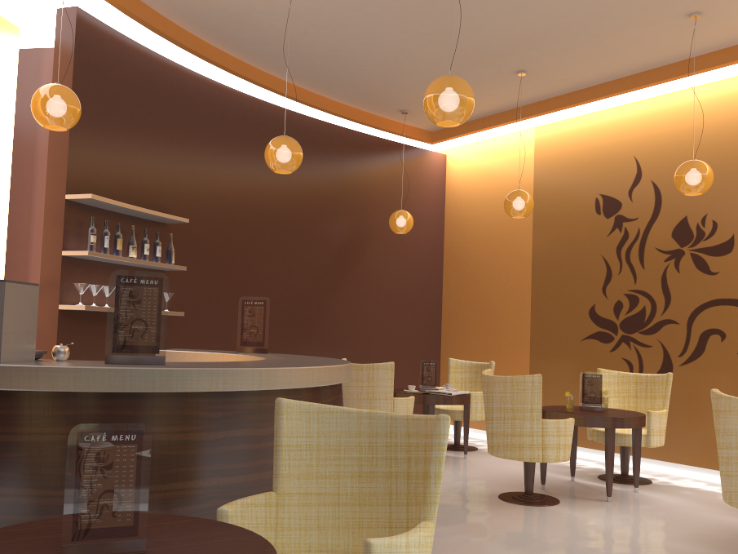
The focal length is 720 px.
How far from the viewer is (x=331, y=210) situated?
874 cm

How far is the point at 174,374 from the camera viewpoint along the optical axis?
9.81 ft

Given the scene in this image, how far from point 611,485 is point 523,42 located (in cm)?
397

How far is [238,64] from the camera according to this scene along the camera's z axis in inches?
289

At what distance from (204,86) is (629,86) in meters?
4.32

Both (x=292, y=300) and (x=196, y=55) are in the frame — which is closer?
(x=196, y=55)

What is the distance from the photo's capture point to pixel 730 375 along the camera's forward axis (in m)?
6.89

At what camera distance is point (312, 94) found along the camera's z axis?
8287mm

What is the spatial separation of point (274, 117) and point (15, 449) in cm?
585

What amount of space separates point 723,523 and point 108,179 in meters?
5.52

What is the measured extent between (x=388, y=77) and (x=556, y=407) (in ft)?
12.5

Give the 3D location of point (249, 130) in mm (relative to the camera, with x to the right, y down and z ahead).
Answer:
(-1288, -1577, 7817)

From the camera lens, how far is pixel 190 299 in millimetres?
7067

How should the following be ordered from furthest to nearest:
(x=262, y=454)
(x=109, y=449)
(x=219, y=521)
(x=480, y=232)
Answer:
(x=480, y=232), (x=262, y=454), (x=219, y=521), (x=109, y=449)

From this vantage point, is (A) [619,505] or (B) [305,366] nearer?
(B) [305,366]

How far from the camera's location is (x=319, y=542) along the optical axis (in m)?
2.66

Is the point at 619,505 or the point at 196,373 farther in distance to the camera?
the point at 619,505

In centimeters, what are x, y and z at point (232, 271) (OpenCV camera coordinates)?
(-143, -6, 757)

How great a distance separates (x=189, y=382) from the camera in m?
3.03

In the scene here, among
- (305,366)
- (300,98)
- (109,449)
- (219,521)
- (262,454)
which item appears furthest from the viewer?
(300,98)

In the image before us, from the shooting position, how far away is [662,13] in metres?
6.08

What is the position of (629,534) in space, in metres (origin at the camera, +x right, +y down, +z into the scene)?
(1.74, 1.72, 4.86)

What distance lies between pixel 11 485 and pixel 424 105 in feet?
9.41
